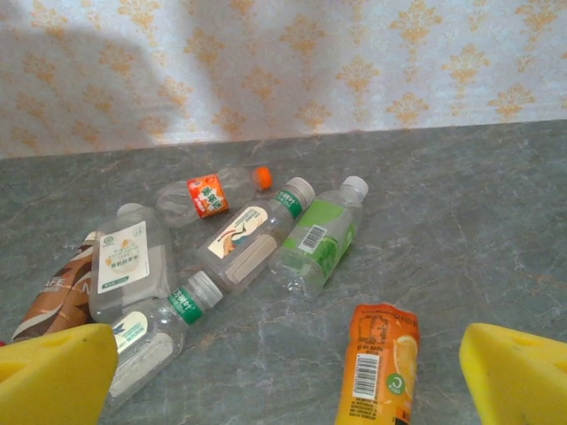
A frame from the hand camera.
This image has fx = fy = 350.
1. Is the pale-labelled bottle seen at (252, 240) within a radius of 57cm around the gripper fingertips? Return a boolean.
True
2. tcp to the orange-labelled bottle seen at (376, 363) along the approach axis, how far
Answer in a sentence.
Only counting the approach direction, the orange-labelled bottle seen at (376, 363) is forward of the fingertip plane by 12.7cm.
3. For alignment with the orange-labelled bottle seen at (376, 363), how should the TCP move sideways and vertically in the tool frame? Answer in a sentence.
To face the orange-labelled bottle seen at (376, 363) head-on, the hand should translate 7.2cm to the right and 16.0cm down.
